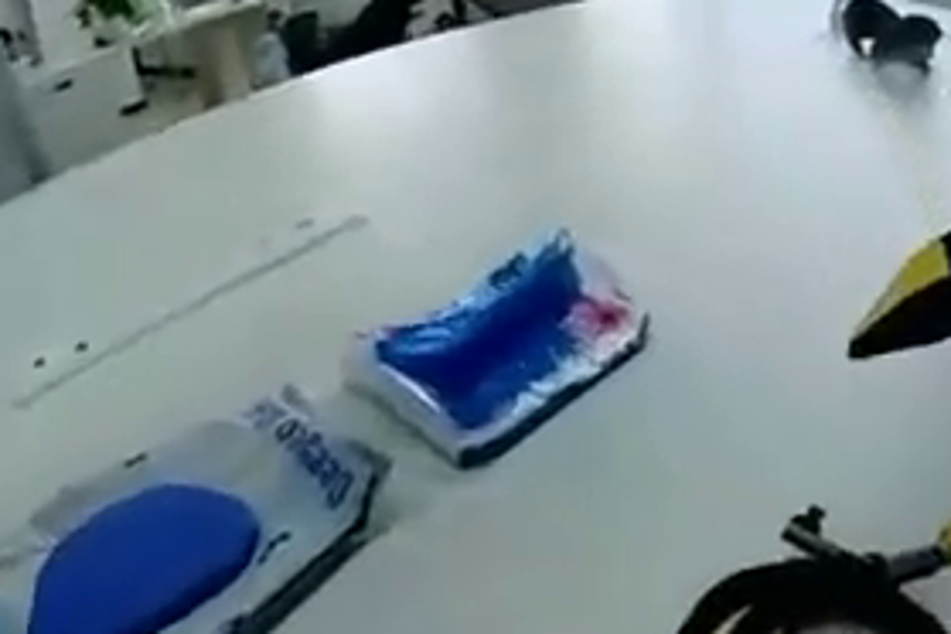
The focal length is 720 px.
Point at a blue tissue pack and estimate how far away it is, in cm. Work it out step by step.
Pixel: (482, 369)
Edge pixels: (459, 297), (547, 415)
Apparent span = sqrt((547 - 459)^2 + (415 - 297)^2) = 147 px
Actual span ≈ 7.3 cm
Distance = focal length * actual span / apparent span = 720 * 7.3 / 147 = 35.8 cm
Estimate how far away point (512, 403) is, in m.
0.327
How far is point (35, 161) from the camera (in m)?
1.043
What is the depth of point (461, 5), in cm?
273.5
